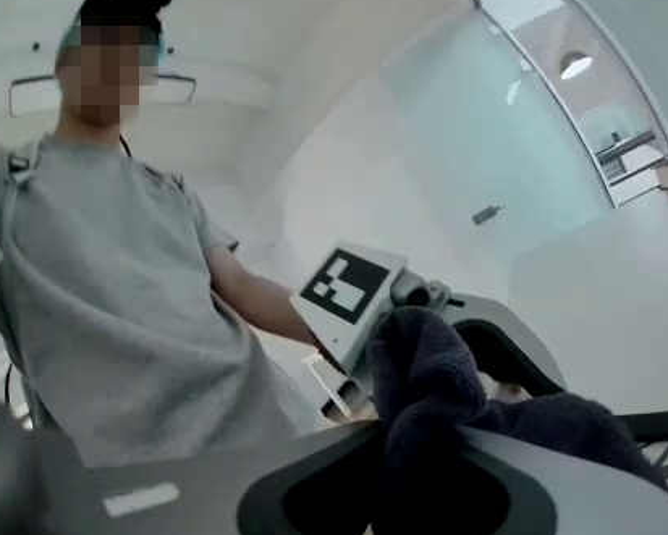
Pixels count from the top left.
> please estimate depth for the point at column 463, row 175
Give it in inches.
61.0 in from the camera.
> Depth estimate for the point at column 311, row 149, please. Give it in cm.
The depth is 236.4 cm.
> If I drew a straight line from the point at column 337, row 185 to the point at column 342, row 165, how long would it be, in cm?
Approximately 17.7 cm.
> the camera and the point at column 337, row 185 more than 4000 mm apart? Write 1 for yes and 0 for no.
0
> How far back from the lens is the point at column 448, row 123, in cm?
Close to 153.9 cm.
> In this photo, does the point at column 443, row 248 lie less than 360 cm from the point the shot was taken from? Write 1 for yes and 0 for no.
1
